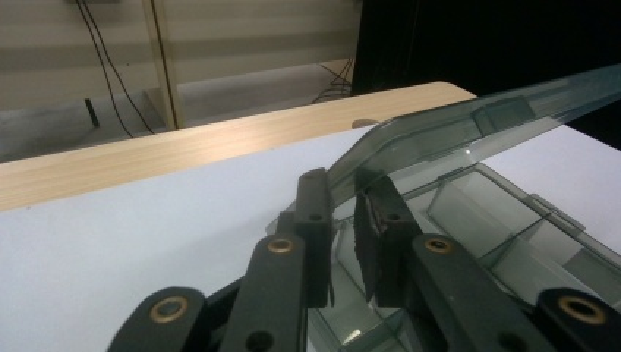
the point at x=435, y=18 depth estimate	1219 mm
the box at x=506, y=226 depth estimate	215 mm
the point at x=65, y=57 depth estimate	1076 mm
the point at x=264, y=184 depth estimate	287 mm
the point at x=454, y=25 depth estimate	1151 mm
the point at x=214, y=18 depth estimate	1278 mm
